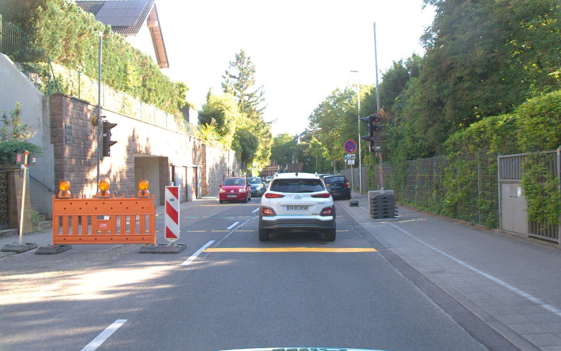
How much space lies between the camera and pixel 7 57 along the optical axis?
15.4 metres

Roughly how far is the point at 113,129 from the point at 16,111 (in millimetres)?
4965

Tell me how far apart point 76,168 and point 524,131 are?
12904 millimetres

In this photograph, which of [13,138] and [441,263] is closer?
[441,263]

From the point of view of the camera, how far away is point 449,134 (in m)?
16.5

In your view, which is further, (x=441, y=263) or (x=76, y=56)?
(x=76, y=56)

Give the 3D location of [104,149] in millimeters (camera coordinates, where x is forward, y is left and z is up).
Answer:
(15723, 6020, 721)

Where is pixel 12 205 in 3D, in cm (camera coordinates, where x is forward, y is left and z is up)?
(1214, 701, -80)

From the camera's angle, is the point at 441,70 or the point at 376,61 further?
the point at 441,70

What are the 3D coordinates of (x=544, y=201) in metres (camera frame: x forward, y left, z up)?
(9.07, -4.98, -0.54)

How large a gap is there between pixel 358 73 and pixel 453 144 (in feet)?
67.8

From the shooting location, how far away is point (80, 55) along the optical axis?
17851mm

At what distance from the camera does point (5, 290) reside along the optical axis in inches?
253

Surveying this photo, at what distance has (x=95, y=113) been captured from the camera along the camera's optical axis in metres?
16.6

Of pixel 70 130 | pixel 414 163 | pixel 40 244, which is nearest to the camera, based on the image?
pixel 40 244

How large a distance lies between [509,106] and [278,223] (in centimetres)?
1065

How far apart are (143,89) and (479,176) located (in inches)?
701

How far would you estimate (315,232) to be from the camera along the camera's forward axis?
10.7m

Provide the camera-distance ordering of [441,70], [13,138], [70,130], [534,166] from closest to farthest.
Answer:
1. [534,166]
2. [13,138]
3. [70,130]
4. [441,70]

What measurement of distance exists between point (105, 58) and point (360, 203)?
13.5 metres

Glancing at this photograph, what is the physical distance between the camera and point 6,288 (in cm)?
653

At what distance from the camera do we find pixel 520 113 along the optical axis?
32.4ft

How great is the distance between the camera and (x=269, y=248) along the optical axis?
996 cm
